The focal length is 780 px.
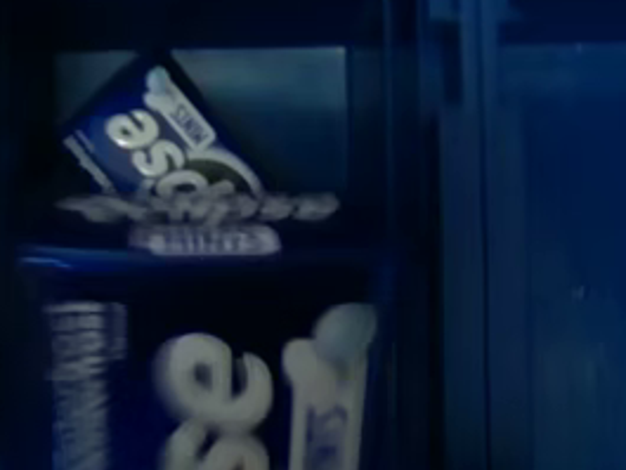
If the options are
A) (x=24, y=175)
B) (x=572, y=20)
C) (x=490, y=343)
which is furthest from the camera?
(x=572, y=20)

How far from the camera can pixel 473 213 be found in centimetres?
13.5

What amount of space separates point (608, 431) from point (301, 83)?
0.123 metres

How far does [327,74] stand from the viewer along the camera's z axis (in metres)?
0.215

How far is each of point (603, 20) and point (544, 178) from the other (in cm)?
4.1

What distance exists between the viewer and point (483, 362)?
133 mm

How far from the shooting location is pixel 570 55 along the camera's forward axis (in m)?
0.224

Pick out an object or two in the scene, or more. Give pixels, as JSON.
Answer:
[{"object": "blurred blue candy pack", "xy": [204, 440]}]

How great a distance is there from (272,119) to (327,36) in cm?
2.5

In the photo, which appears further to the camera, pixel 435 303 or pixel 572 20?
pixel 572 20

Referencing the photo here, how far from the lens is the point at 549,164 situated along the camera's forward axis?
0.726 ft

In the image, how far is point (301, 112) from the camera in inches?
8.38

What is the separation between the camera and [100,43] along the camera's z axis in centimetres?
19.8

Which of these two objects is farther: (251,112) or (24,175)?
(251,112)

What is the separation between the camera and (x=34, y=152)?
184 millimetres

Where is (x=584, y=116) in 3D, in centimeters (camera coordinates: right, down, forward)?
(7.2, -3.1, 22.3)

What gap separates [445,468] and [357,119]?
0.098 meters

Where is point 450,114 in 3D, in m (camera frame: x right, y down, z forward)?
(0.022, -0.020, 0.137)
